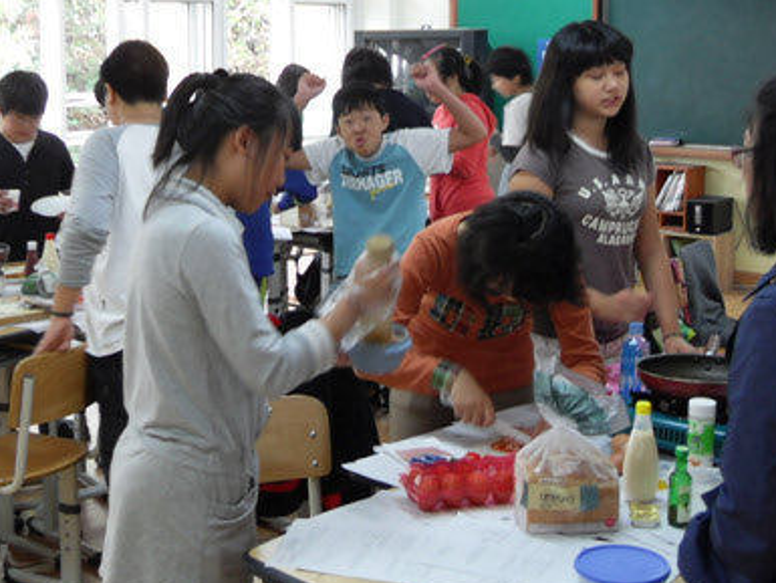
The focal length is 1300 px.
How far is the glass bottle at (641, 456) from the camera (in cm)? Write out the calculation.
Endpoints: (638, 401), (642, 528)
Actual size ≈ 23.0 cm
Size in the image = √((642 - 638)² + (528 - 401)²) = 127 px
Depth = focal length · actual size / size in the image = 1300 · 23.0 / 127 = 235.4 cm
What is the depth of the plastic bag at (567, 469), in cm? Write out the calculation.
Endpoints: (560, 418), (560, 533)
Actual size ≈ 20.7 cm
Size in the image = 533 - 418 = 115 px
Depth = focal length · actual size / size in the image = 1300 · 20.7 / 115 = 234.0 cm
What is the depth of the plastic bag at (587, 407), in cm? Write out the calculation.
Endpoints: (535, 369), (626, 429)
Actual size ≈ 20.2 cm
Size in the image = √((626 - 535)² + (429 - 369)²) = 109 px
Depth = focal length · actual size / size in the image = 1300 · 20.2 / 109 = 240.9 cm
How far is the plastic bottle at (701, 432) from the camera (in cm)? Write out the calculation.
Endpoints: (702, 397), (701, 468)
Actual size ≈ 14.8 cm
Size in the image = √((702 - 701)² + (468 - 397)²) = 71 px
Depth = focal length · actual size / size in the image = 1300 · 14.8 / 71 = 271.0 cm
